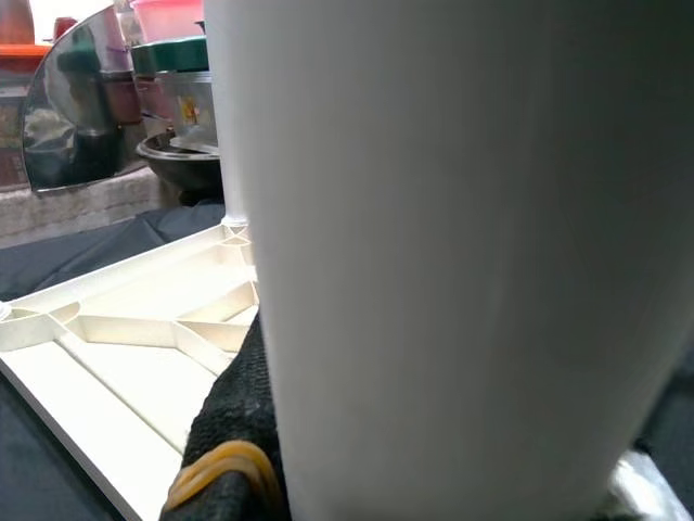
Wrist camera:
the surface at column 273, row 450/the surface at column 40, row 293 closer to camera ... The surface at column 273, row 450.
distance the surface at column 40, row 293 to the surface at column 575, row 194 ... 560 millimeters.
measured depth of the surface at column 477, row 483 ... 62 millimeters.
farther from camera (the surface at column 110, row 345 vs the surface at column 396, row 458) ... The surface at column 110, row 345.
the surface at column 258, row 261 depth estimate ... 61 millimeters.
the surface at column 575, row 194 camera depth ... 45 millimeters.
